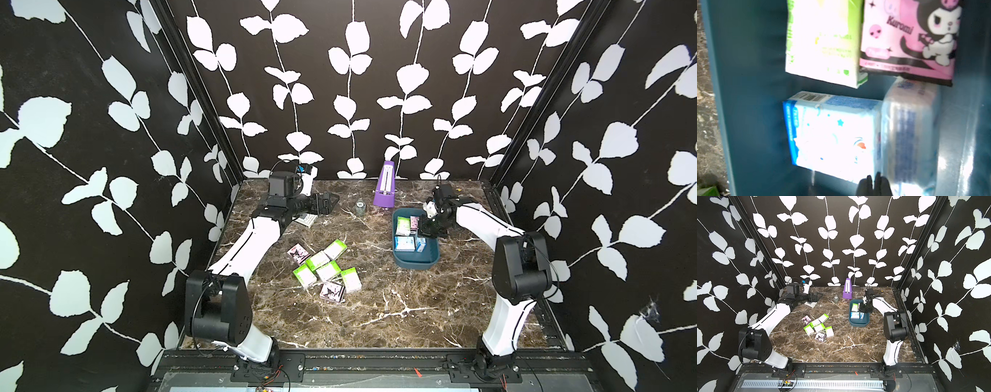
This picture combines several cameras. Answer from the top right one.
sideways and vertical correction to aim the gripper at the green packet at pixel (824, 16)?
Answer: Left: 27 mm / up: 60 mm
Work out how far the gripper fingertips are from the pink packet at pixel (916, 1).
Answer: Approximately 84 mm
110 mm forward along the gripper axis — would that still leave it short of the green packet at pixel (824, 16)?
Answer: No
